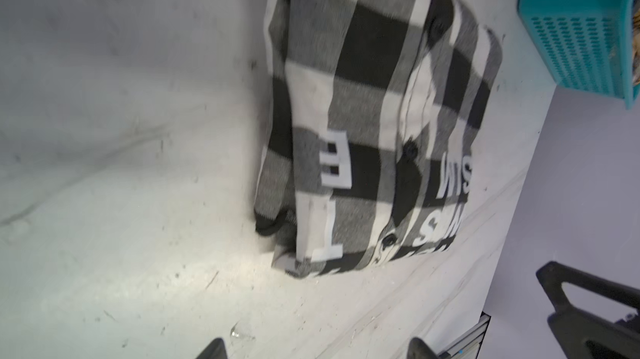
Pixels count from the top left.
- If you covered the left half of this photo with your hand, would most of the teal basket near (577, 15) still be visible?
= yes
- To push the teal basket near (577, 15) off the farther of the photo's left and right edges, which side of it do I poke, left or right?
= right
